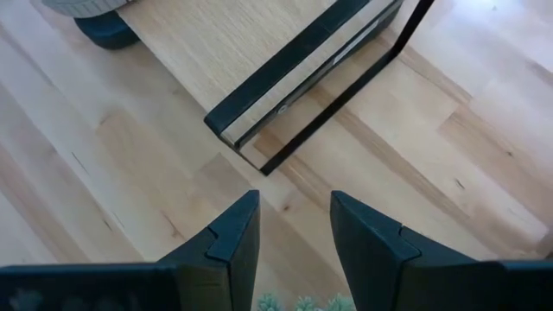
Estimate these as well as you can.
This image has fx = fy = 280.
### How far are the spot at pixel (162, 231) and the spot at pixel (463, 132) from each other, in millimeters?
333 mm

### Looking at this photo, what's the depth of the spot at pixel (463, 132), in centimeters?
29.1 cm

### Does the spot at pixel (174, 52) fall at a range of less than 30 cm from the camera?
yes

